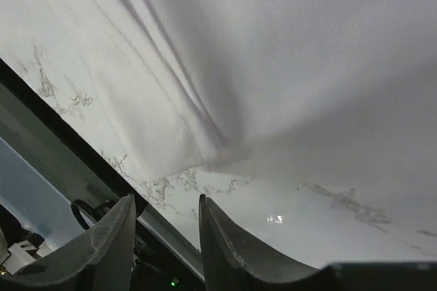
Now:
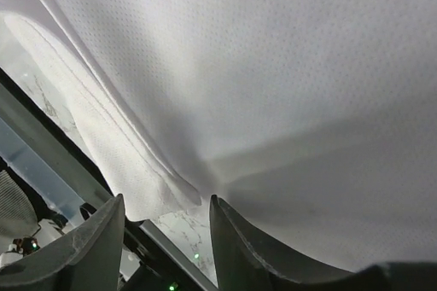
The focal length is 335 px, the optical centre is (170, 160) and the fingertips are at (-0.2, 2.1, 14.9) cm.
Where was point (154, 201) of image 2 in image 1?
[174, 155]
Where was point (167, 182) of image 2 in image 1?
[194, 130]
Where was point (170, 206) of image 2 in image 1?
[191, 159]
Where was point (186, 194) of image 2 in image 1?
[213, 143]
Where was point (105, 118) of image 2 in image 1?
[132, 60]
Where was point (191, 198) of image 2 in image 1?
[218, 149]
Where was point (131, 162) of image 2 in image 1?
[153, 112]
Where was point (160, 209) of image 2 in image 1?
[179, 164]
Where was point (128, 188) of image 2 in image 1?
[145, 143]
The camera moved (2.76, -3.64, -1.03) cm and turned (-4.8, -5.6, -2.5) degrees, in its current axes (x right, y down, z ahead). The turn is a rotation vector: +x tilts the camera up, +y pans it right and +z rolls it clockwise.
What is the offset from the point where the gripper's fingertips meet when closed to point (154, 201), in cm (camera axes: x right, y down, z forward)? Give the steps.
Same point in image 1: (174, 155)
Lens distortion: small
Corrected for the turn = (174, 155) rotated by (4.8, 5.6, 2.5) degrees = (208, 128)
Shift in y = 128 − 201 = -73 px
Pixels from centre = 128 − 160 = -32 px
Depth = (focal length × move down − pixels from centre × move ahead) ÷ shift = (335 × (-3.64) − (-32) × (-1.03)) ÷ (-73) = (-1219.4 − 32.96) ÷ (-73) = -1252.36 ÷ (-73) = 17.2 cm
Right of the camera = (x − centre x) × depth ÷ focal length = (154 − 170) × 17.2 ÷ 335 = -0.8 cm
Down from the camera = (y − centre y) × depth ÷ focal length = (201 − 160) × 17.2 ÷ 335 = 2.1 cm
Offset = (right, down, depth) − fingertips = (-0.8, 2.1, 17.2) − (-0.2, 2.1, 14.9) = (-0.6, 0.0, 2.3) cm
Between the fingers? maybe
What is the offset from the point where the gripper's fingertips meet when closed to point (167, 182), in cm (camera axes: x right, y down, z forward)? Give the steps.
Same point in image 1: (194, 130)
Lens distortion: small
Corrected for the turn = (194, 130) rotated by (4.8, 5.6, 2.5) degrees = (230, 103)
Shift in y = 103 − 182 = -79 px
Pixels from centre = 103 − 160 = -57 px
Depth = (focal length × move down − pixels from centre × move ahead) ÷ shift = (335 × (-3.64) − (-57) × (-1.03)) ÷ (-79) = (-1219.4 − 58.71) ÷ (-79) = -1278.11 ÷ (-79) = 16.2 cm
Right of the camera = (x − centre x) × depth ÷ focal length = (167 − 170) × 16.2 ÷ 335 = -0.1 cm
Down from the camera = (y − centre y) × depth ÷ focal length = (182 − 160) × 16.2 ÷ 335 = 1.1 cm
Offset = (right, down, depth) − fingertips = (-0.1, 1.1, 16.2) − (-0.2, 2.1, 14.9) = (0.1, -1.0, 1.3) cm
Between the fingers? no
